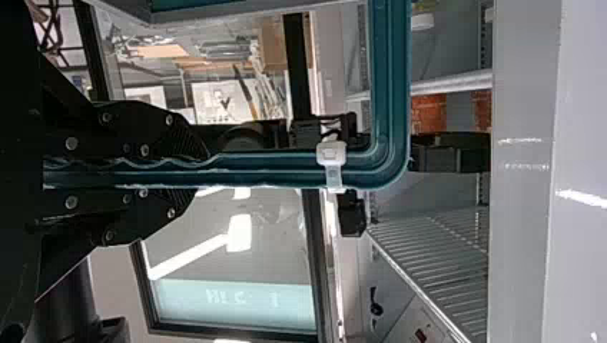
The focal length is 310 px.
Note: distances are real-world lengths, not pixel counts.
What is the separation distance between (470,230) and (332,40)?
20.41 inches

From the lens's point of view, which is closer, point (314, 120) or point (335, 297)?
point (314, 120)

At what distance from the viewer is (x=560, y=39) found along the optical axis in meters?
0.147

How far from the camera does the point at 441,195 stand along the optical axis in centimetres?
74.5

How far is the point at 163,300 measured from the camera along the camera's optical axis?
961 mm

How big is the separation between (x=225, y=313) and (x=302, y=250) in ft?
1.081

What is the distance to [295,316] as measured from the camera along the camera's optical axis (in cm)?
87.3

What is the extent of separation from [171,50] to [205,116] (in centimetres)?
18.7

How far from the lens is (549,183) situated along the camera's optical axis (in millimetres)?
163

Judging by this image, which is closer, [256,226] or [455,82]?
[455,82]

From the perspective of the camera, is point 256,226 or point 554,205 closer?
point 554,205

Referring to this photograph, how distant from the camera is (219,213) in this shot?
0.858 metres

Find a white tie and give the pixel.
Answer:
[331,166]

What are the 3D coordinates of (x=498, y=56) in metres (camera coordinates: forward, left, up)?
(0.181, -0.115, 0.068)

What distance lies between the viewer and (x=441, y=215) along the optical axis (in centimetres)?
74.1

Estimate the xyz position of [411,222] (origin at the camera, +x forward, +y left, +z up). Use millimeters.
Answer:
(731, -254, -123)

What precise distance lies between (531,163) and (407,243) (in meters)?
0.490

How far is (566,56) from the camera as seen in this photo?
0.148 metres
